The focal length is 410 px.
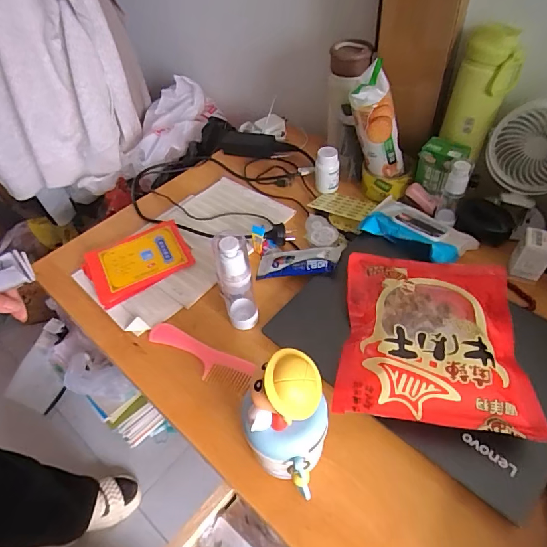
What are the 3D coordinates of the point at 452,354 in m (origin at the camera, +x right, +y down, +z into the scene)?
(0.199, 0.090, 0.458)

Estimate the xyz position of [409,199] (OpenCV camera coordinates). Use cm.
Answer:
(22.7, -12.4, 68.6)

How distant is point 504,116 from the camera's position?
2.022 ft

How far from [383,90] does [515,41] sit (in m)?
0.180

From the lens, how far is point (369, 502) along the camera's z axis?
42.0 cm

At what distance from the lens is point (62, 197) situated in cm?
107.6

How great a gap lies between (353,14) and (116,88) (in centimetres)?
56.3

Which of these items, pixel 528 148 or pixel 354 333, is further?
pixel 528 148

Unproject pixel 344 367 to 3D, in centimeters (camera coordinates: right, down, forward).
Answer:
(8.1, 10.8, 47.3)

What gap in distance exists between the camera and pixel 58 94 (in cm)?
88.0

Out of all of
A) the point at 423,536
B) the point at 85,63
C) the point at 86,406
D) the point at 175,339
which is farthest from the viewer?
the point at 86,406

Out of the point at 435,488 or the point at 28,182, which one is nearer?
the point at 435,488

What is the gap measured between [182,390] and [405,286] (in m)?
0.314

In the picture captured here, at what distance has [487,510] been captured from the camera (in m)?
0.405

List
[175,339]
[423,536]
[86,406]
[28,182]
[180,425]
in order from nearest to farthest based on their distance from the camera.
[423,536]
[180,425]
[175,339]
[28,182]
[86,406]

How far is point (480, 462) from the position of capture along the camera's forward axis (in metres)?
0.425

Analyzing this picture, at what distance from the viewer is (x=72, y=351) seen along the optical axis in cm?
110.7

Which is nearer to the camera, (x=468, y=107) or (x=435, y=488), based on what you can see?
(x=435, y=488)

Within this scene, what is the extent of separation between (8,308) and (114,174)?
52.2 cm

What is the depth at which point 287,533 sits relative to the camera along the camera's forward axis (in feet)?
1.351

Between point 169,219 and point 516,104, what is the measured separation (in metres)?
0.581

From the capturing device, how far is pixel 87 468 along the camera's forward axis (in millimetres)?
1199

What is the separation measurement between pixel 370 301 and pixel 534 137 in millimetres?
344
